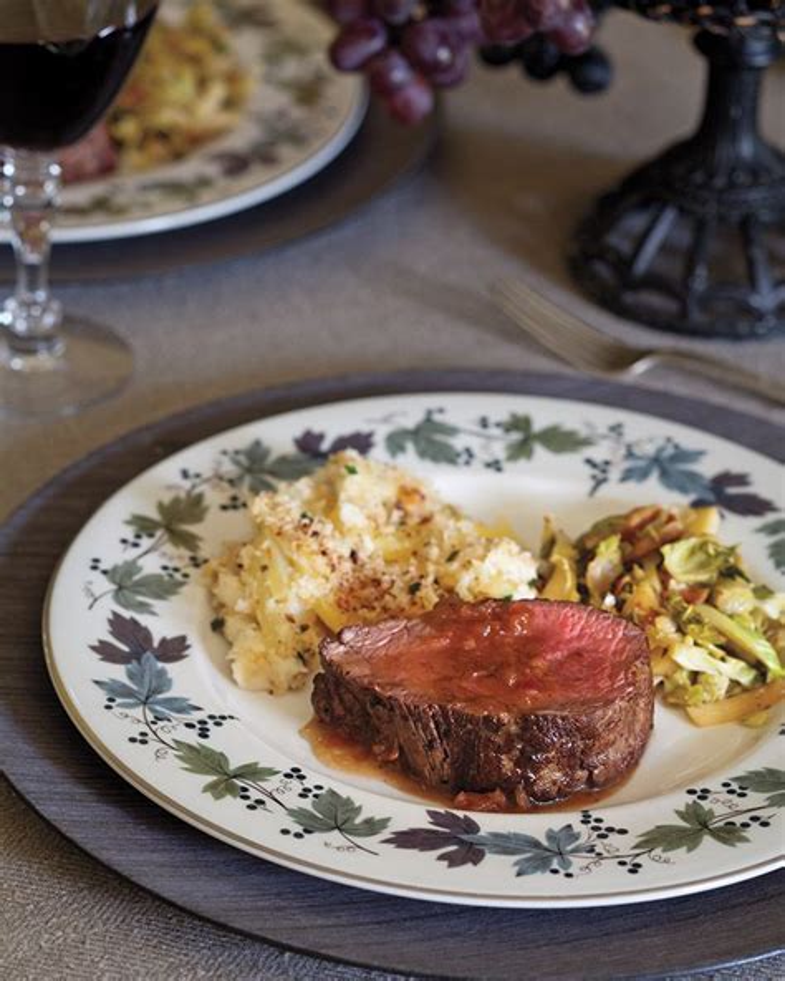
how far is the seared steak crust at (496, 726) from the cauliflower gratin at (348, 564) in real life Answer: 3.7 in
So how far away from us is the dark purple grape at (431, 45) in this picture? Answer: 38.5 in
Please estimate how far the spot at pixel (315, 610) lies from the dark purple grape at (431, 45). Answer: 11.7 in
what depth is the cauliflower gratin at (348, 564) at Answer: 31.0 in
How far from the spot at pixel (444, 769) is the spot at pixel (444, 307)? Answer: 12.8 in
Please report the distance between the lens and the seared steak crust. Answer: 28.2 in
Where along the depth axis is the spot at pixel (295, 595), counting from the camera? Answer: 30.5 in
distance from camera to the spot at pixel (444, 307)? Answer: 39.8 in
